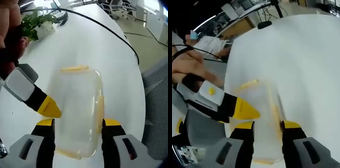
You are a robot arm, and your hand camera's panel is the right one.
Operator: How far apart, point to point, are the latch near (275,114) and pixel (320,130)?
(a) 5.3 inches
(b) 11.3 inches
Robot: (a)
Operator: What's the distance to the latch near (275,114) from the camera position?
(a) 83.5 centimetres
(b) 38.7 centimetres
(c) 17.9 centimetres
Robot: (c)
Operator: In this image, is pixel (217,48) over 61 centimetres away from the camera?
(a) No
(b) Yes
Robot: (b)
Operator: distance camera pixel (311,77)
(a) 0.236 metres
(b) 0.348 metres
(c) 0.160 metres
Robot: (c)
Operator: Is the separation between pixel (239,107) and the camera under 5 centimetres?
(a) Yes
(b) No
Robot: (b)
